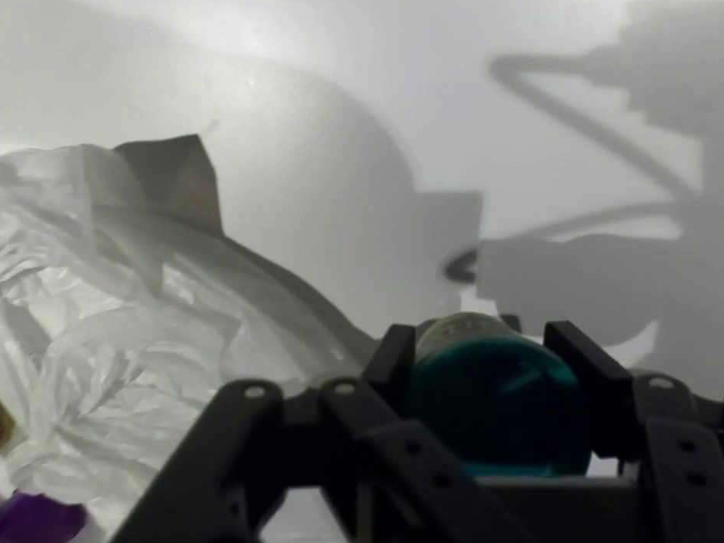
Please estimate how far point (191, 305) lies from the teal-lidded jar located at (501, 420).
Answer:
148 mm
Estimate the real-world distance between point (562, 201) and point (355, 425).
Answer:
Roughly 177 mm in a straight line.
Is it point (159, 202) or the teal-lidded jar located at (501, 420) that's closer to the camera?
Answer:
The teal-lidded jar located at (501, 420) is nearer.
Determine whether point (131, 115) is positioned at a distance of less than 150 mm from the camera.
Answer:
No.
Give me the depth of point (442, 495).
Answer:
Roughly 83 mm from the viewpoint.
